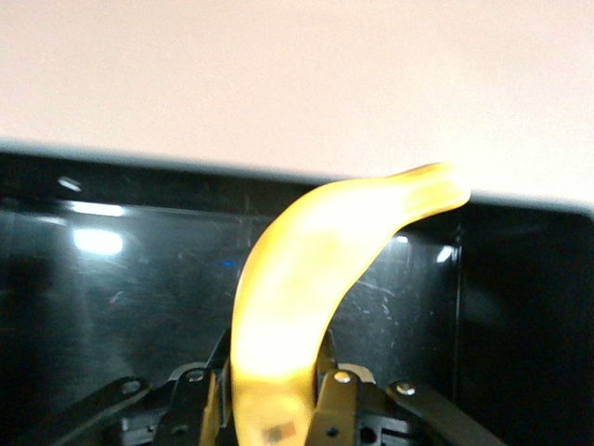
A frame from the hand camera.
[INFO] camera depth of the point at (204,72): 24.3 cm.
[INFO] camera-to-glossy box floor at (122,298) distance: 22.4 cm.
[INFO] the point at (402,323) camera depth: 25.1 cm.
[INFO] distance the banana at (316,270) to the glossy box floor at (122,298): 15.9 cm.
